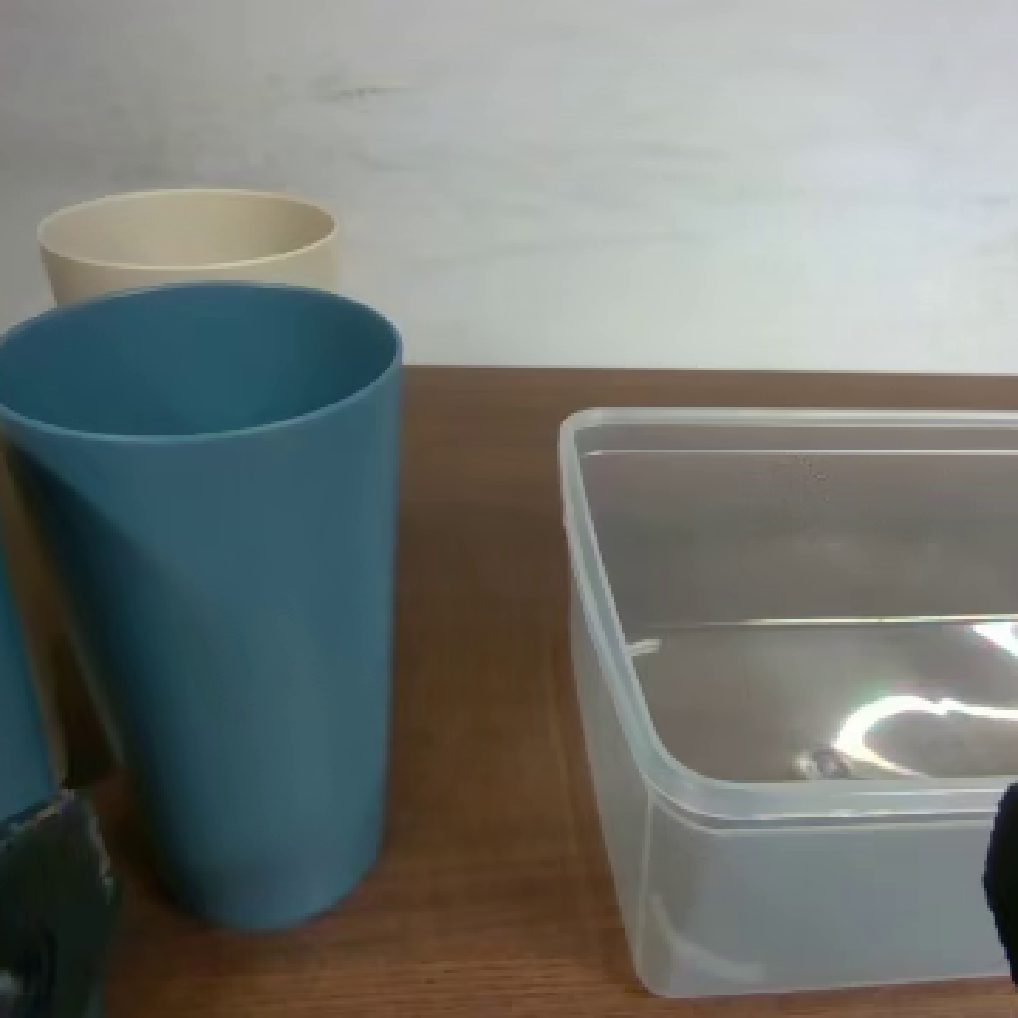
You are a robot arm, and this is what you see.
how wide the blue cup at (x=196, y=397) is?
It's about 0.075 metres across.
